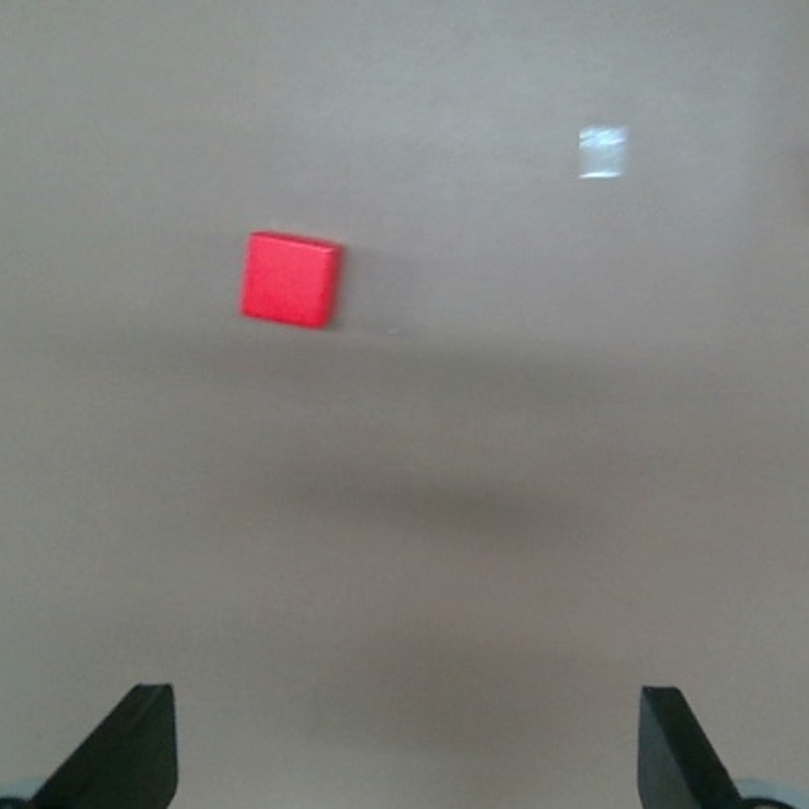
<question>In tool terms, how much left/right and up/down until the tool tip points at the red block seen at column 293, row 271?
(A) right: 86 millimetres, up: 115 millimetres (B) left: 86 millimetres, down: 115 millimetres (C) right: 86 millimetres, down: 115 millimetres (D) left: 86 millimetres, up: 115 millimetres</question>
<answer>(D) left: 86 millimetres, up: 115 millimetres</answer>
<question>How far is the red block seen at column 293, row 271 beyond where the jaws currently end, along the gripper axis?
(A) 520 millimetres (B) 889 millimetres (C) 178 millimetres (D) 304 millimetres</question>
<answer>(D) 304 millimetres</answer>
